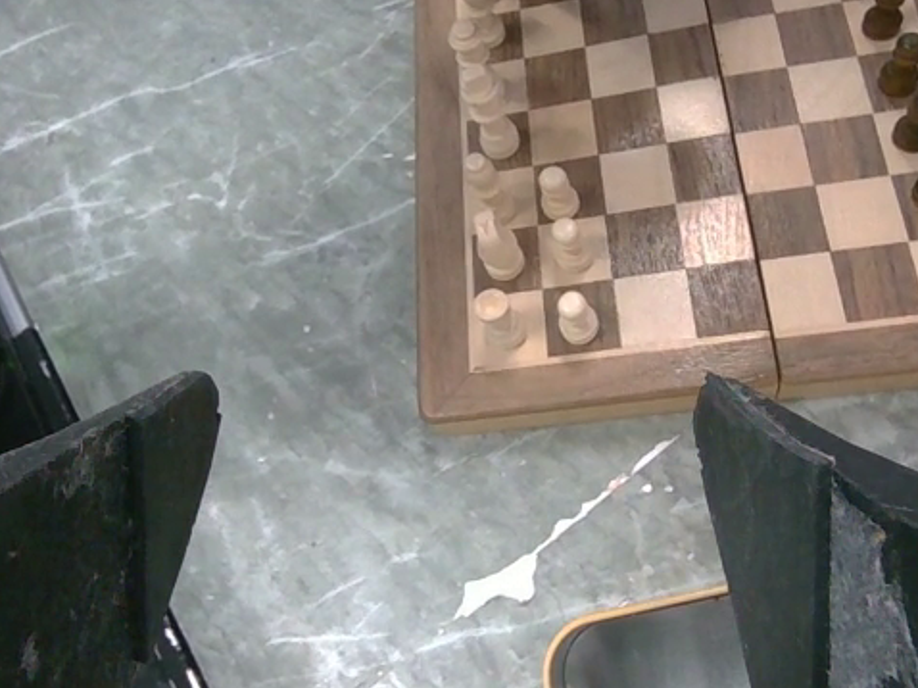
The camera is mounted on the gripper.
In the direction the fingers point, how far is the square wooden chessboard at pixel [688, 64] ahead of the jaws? 24.4 centimetres from the fingertips.
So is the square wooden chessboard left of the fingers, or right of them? The answer is right.
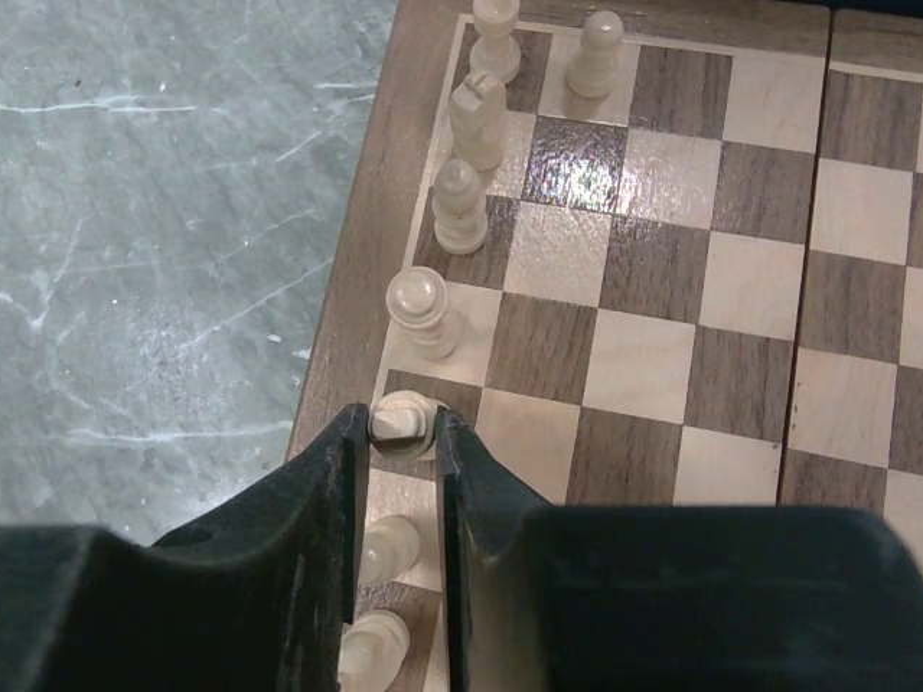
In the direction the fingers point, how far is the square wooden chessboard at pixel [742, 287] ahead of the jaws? 5.3 centimetres from the fingertips.
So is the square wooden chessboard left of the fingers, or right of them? The answer is right.
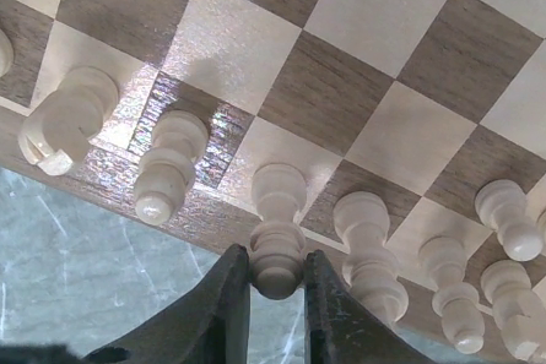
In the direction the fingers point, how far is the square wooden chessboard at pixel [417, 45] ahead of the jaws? 4.6 centimetres from the fingertips.
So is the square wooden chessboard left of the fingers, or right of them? The answer is right.
